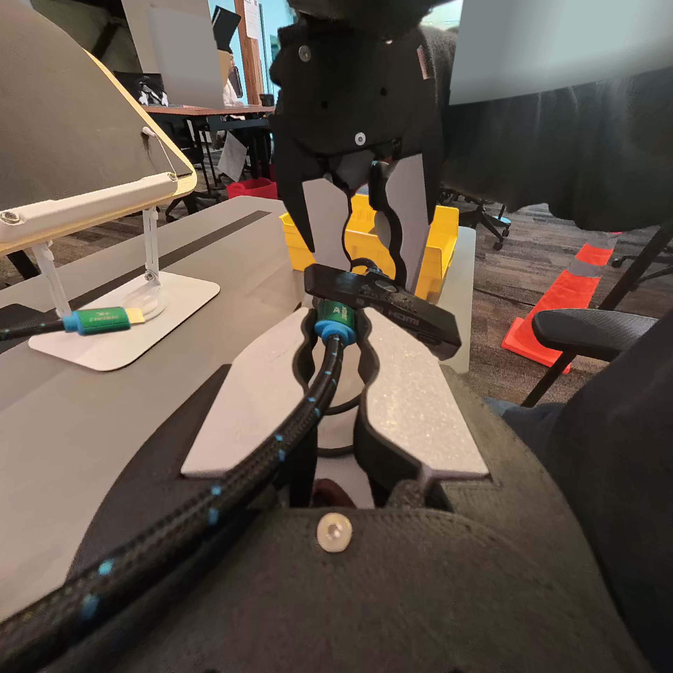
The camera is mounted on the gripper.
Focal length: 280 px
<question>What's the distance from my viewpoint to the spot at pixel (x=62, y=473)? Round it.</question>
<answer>approximately 10 inches</answer>
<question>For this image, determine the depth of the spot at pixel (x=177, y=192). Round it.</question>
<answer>approximately 16 inches</answer>
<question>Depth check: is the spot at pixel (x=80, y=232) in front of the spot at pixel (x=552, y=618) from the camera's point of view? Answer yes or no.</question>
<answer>no</answer>
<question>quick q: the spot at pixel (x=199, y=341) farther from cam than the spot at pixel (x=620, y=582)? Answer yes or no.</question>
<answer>yes</answer>
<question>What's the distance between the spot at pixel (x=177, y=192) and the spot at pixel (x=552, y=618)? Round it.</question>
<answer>approximately 20 inches</answer>
